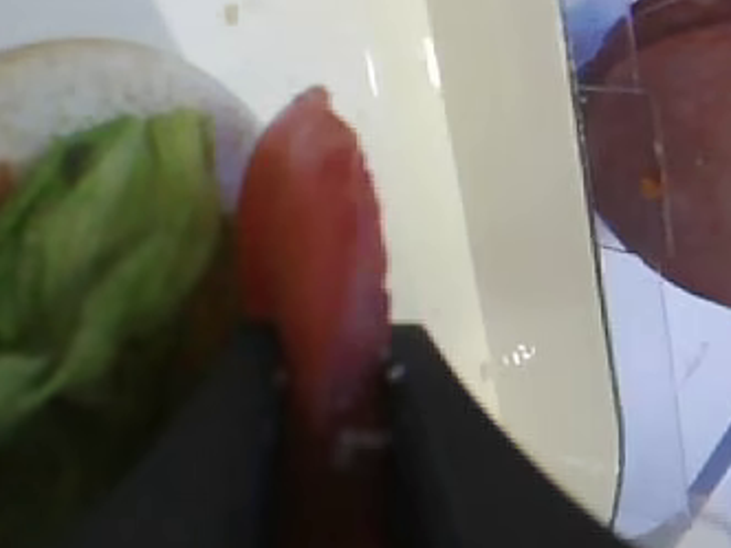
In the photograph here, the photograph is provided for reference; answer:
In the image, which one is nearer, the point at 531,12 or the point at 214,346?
the point at 214,346

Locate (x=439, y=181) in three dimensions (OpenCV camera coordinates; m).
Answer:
(0.015, -0.019, 0.218)

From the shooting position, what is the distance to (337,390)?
10.6cm

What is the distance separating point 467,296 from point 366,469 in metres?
0.13

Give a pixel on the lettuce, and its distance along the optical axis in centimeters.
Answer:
(69,265), 12.0 centimeters

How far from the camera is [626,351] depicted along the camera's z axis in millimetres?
244

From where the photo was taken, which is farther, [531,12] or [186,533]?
[531,12]

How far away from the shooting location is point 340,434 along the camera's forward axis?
106 millimetres

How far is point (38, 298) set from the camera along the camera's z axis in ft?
0.39

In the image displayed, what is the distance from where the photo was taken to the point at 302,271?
109 millimetres

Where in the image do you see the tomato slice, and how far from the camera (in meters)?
[315, 251], 0.109 meters

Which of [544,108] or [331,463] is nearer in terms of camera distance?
[331,463]

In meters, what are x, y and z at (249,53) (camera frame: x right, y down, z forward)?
(-0.019, -0.035, 0.170)

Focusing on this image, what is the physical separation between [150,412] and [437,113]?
110mm

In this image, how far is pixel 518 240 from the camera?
224 millimetres

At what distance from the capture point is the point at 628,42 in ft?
0.73

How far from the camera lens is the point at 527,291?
0.23 metres

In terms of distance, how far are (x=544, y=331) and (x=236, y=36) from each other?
0.10 metres
